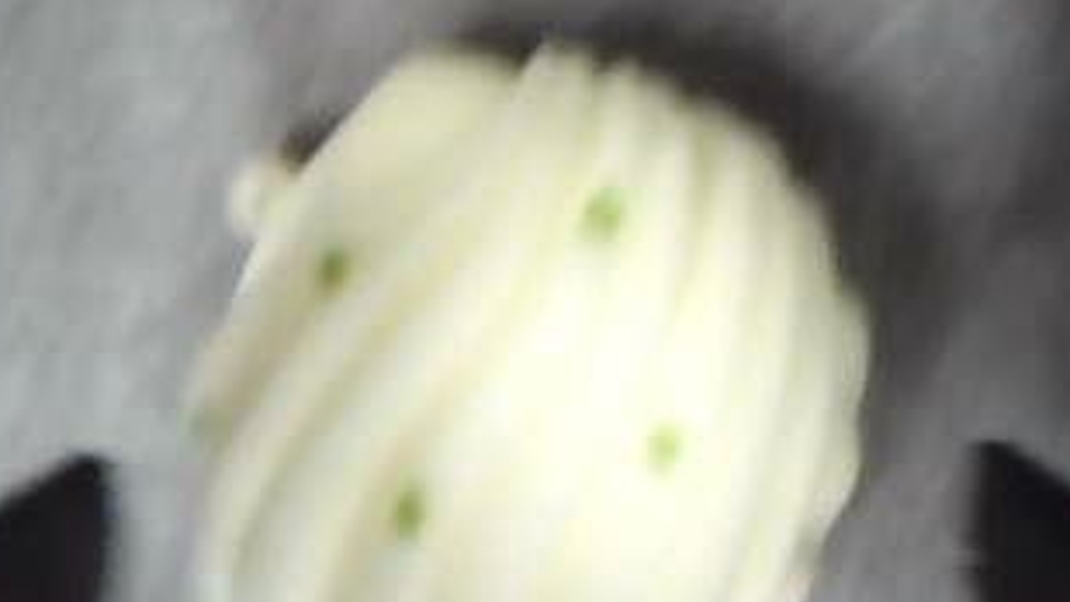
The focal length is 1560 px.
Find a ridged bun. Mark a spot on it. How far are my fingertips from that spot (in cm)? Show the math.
Where the fingertips would meet: pixel (549, 500), depth: about 12.3 cm
Ridged bun: pixel (528, 413), depth: about 10.9 cm
Forward = object depth - fingertip depth = 10.9 - 12.3 = -1.4 cm
Right of the fingertips: about -0.2 cm
Down from the fingertips: about -0.9 cm
Distance = sqrt(forward^2 + right^2 + down^2) = sqrt((-1.4)^2 + (-0.2)^2 + (-0.9)^2) = 1.7 cm
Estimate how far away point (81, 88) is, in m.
0.141
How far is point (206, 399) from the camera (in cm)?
12.3
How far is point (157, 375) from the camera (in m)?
0.144
